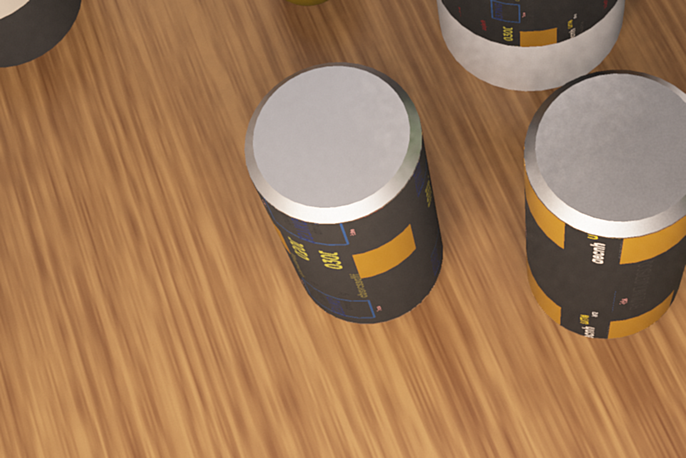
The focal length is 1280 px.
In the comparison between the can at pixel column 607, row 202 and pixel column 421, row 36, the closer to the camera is the can at pixel column 607, row 202.
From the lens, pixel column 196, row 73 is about 62.9 cm away.
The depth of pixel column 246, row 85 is 62.2 cm.
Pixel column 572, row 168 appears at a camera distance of 44.8 cm.
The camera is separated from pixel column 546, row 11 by 53.6 cm.
